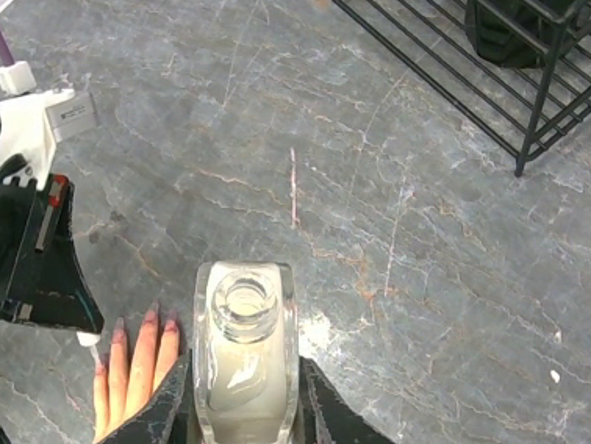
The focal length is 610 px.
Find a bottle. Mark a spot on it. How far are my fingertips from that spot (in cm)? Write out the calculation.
Where the fingertips would meet: pixel (250, 373), depth ≈ 14.9 cm
Bottle: pixel (246, 347), depth ≈ 12.4 cm
Forward = object depth − fingertip depth = 12.4 − 14.9 = -2.5 cm
Right of the fingertips ≈ -0.1 cm
Down from the fingertips ≈ -0.9 cm
Distance = √(forward² + right² + down²) = √((-2.5)² + (-0.1)² + (-0.9)²) = 2.7 cm
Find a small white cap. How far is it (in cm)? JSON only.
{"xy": [16, 78], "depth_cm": 40.4}
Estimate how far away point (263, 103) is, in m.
0.511
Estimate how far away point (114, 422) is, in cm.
44.9
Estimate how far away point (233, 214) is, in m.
0.494
